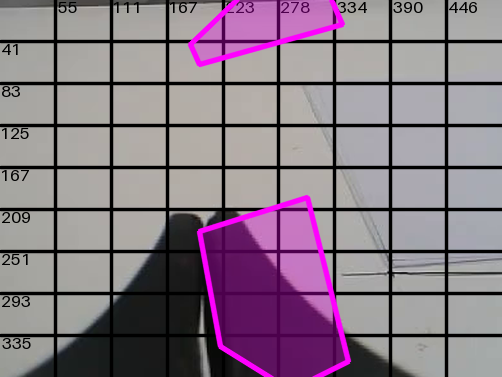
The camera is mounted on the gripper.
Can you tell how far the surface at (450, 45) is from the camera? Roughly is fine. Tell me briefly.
25 inches or so.
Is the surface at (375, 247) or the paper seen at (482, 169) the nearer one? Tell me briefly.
Should be the surface at (375, 247).
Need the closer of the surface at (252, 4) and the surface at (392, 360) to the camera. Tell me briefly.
The surface at (392, 360) is the nearer one.
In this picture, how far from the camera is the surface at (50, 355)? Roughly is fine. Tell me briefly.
13 inches, roughly.
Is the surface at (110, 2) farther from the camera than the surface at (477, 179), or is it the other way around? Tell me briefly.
I'd go with the surface at (110, 2).
